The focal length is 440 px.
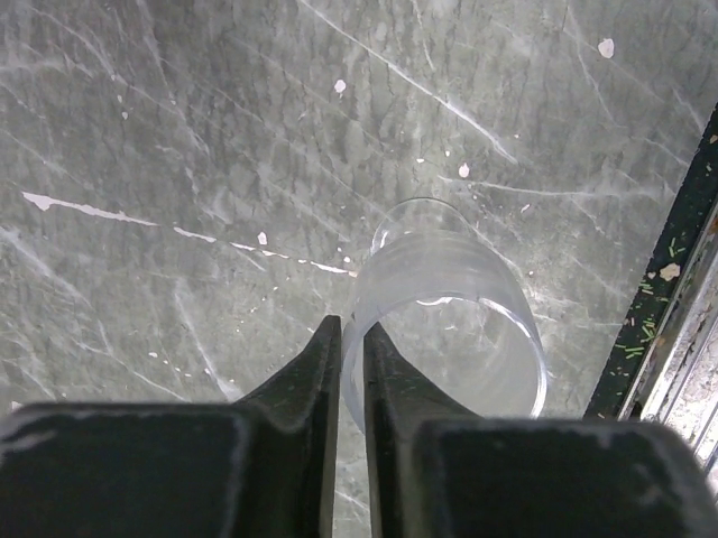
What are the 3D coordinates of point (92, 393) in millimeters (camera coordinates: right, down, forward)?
(-212, 98, 347)

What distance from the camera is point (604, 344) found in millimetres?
302

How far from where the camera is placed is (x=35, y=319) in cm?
33.5

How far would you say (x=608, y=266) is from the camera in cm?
28.9

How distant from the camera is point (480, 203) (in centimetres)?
28.5

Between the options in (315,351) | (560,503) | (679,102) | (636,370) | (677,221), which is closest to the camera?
(560,503)

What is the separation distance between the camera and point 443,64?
0.871 ft

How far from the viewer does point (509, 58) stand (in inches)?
10.31

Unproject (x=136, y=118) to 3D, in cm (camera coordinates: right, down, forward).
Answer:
(-14.7, -10.2, 28.9)

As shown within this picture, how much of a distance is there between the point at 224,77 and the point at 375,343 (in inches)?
9.17

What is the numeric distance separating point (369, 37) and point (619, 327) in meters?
0.252

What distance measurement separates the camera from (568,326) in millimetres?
301

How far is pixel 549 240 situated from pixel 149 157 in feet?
0.894

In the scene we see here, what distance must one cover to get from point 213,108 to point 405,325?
0.192m

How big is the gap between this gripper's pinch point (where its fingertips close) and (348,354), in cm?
2.9

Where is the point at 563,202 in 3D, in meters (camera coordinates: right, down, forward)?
(0.132, -0.045, 0.281)

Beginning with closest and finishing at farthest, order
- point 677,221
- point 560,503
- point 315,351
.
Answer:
point 560,503, point 315,351, point 677,221

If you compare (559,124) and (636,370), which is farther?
(636,370)

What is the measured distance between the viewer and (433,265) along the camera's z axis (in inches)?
5.65

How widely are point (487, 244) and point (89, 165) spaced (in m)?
0.277

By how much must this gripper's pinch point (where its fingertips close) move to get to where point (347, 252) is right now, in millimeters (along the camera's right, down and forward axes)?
(-9, -32, 152)

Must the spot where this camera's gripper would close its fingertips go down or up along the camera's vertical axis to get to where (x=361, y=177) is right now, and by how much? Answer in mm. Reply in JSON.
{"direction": "up", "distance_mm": 80}

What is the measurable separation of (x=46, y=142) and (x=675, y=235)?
43.0 cm

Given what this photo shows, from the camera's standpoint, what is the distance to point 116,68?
0.282m

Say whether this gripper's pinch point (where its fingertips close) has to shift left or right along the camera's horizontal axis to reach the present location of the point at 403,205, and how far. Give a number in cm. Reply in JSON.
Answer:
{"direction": "right", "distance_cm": 2.9}

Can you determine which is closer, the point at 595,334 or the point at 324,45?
the point at 324,45

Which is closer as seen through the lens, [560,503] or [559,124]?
[560,503]
